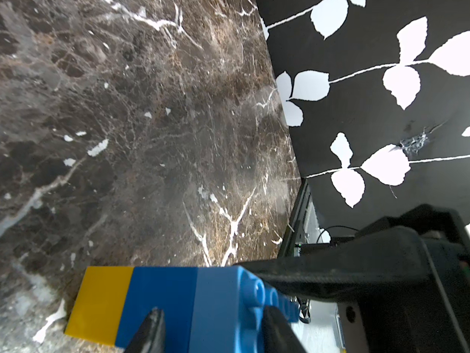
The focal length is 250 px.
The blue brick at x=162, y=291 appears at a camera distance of 11 centimeters.
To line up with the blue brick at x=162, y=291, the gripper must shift left.
